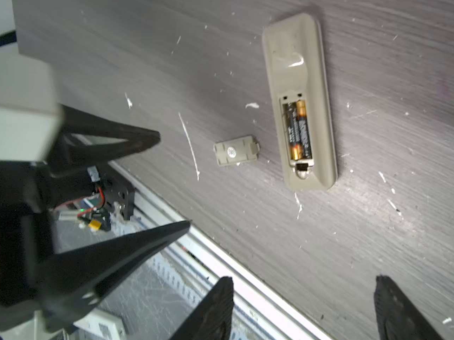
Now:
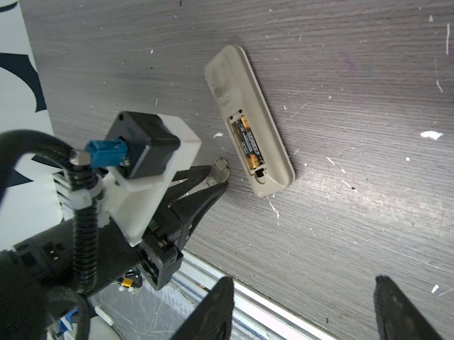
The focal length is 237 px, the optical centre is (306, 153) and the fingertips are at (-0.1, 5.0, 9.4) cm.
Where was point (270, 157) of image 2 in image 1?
[320, 154]
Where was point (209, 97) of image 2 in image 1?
[256, 61]
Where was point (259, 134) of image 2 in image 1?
[315, 127]
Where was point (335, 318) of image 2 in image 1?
[332, 317]
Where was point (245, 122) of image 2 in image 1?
[301, 108]
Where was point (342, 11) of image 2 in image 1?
out of view
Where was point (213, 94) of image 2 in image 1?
[267, 62]
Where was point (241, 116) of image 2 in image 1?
[299, 100]
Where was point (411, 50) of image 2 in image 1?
out of view
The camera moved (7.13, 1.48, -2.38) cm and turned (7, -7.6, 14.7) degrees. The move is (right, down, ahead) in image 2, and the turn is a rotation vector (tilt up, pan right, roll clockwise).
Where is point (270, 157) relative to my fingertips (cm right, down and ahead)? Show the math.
Same point in image 1: (320, 154)
Lens distortion: small
With the camera's turn undone = (320, 154) rotated by (-7, 7.6, -14.7) degrees = (355, 175)
Shift in x = 355 - 270 = 85 px
Pixels from centre = 355 - 306 = 49 px
Depth = (focal length * move right - pixels from centre * move ahead) / shift = (237 * 7.13 - 49 * (-2.38)) / 85 = (1689.81 - (-116.62)) / 85 = 1806.43 / 85 = 21.3 cm
Right of the camera = (x - centre x) * depth / focal length = (270 - 306) * 21.3 / 237 = -3.2 cm
Down from the camera = (y - centre y) * depth / focal length = (157 - 153) * 21.3 / 237 = 0.4 cm
Offset = (right, down, depth) - fingertips = (-3.2, 0.4, 21.3) - (-0.1, 5.0, 9.4) = (-3.1, -4.6, 11.9) cm
Would the fingertips close on that exact spot? no
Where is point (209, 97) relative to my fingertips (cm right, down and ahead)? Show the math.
Same point in image 1: (256, 61)
Lens distortion: small
With the camera's turn undone = (256, 61) rotated by (-7, 7.6, -14.7) degrees = (272, 105)
Shift in x = 272 - 209 = 63 px
Pixels from centre = 272 - 306 = -34 px
Depth = (focal length * move right - pixels from centre * move ahead) / shift = (237 * 7.13 - (-34) * (-2.38)) / 63 = (1689.81 - 80.92) / 63 = 1608.89 / 63 = 25.5 cm
Right of the camera ~ -10.5 cm
Down from the camera ~ -5.7 cm
Offset = (right, down, depth) - fingertips = (-10.5, -5.7, 25.5) - (-0.1, 5.0, 9.4) = (-10.4, -10.7, 16.1) cm
Would the fingertips close on that exact spot? no
